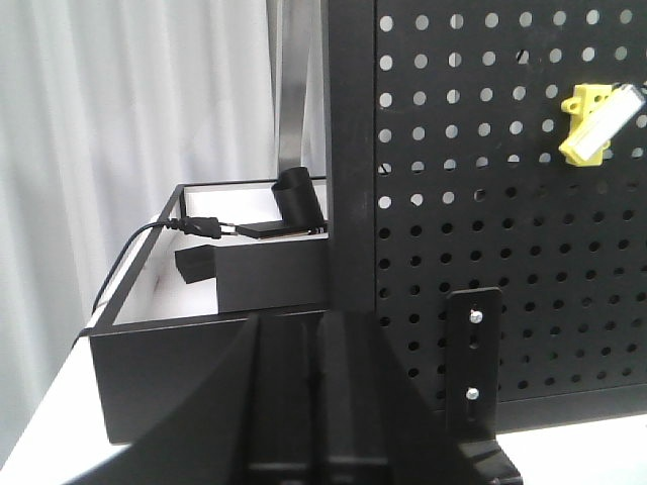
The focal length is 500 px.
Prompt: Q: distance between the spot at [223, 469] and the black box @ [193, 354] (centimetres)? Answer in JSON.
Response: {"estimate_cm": 23.6}

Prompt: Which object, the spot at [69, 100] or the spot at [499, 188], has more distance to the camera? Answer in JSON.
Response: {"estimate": "spot at [69, 100]"}

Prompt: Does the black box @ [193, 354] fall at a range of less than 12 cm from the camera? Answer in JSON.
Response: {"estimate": false}

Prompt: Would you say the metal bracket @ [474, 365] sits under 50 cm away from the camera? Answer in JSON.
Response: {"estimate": true}

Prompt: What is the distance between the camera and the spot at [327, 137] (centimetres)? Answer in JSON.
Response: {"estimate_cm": 23.5}

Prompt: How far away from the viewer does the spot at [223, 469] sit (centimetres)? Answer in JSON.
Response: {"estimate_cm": 5.7}

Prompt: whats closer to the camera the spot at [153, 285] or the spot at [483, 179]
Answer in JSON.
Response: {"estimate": "spot at [483, 179]"}

